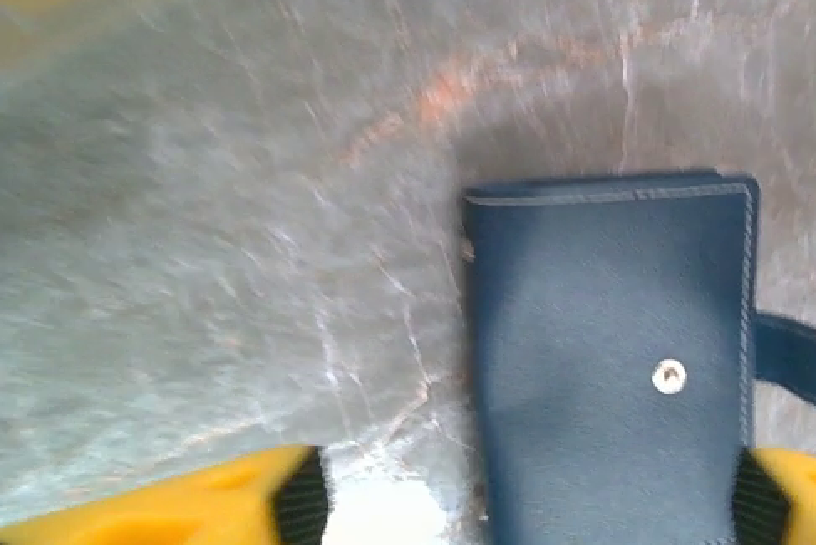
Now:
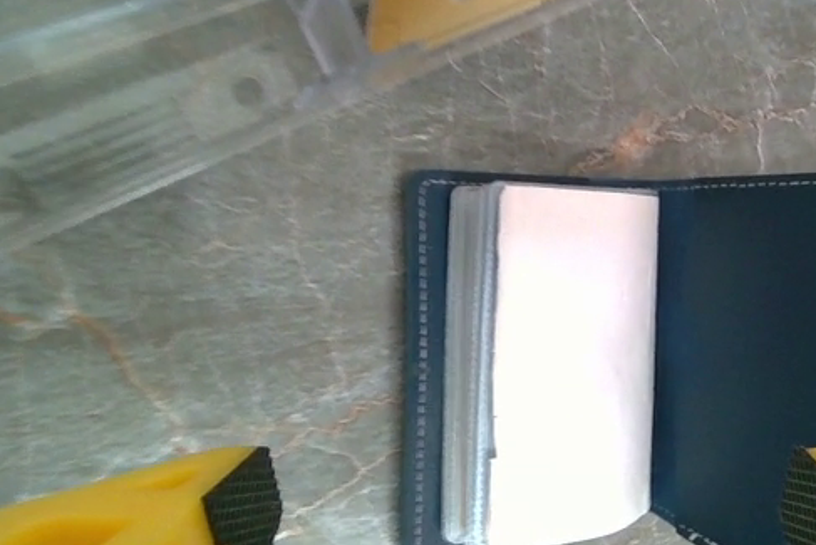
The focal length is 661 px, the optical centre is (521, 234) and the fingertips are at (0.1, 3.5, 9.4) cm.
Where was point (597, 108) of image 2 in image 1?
[385, 56]
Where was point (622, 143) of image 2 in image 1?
[429, 96]
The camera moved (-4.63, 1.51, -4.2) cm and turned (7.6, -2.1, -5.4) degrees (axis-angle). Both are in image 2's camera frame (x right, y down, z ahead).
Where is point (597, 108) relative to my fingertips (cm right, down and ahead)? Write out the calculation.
Match in image 1: (385, 56)
Lens distortion: small
Without the rotation = (385, 56) rotated by (-7.6, 2.1, 5.4) degrees = (426, 138)
Shift in x = 426 - 597 = -171 px
Pixels from centre = 426 - 521 = -95 px
Depth = (focal length * move right - pixels from centre * move ahead) / shift = (661 * (-4.63) - (-95) * (-4.2)) / (-171) = (-3060.43 - 399) / (-171) = -3459.43 / (-171) = 20.2 cm
Right of the camera = (x - centre x) * depth / focal length = (597 - 521) * 20.2 / 661 = 2.3 cm
Down from the camera = (y - centre y) * depth / focal length = (108 - 234) * 20.2 / 661 = -3.9 cm
Offset = (right, down, depth) - fingertips = (2.3, -3.9, 20.2) - (0.1, 3.5, 9.4) = (2.2, -7.4, 10.8) cm
Between the fingers? no
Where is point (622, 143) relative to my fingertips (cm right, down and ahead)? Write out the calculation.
Match in image 1: (429, 96)
Lens distortion: small
Without the rotation = (429, 96) rotated by (-7.6, 2.1, 5.4) degrees = (464, 179)
Shift in x = 464 - 622 = -158 px
Pixels from centre = 464 - 521 = -57 px
Depth = (focal length * move right - pixels from centre * move ahead) / shift = (661 * (-4.63) - (-57) * (-4.2)) / (-158) = (-3060.43 - 239.4) / (-158) = -3299.83 / (-158) = 20.9 cm
Right of the camera = (x - centre x) * depth / focal length = (622 - 521) * 20.9 / 661 = 3.2 cm
Down from the camera = (y - centre y) * depth / focal length = (143 - 234) * 20.9 / 661 = -2.9 cm
Offset = (right, down, depth) - fingertips = (3.2, -2.9, 20.9) - (0.1, 3.5, 9.4) = (3.1, -6.4, 11.5) cm
Between the fingers? no
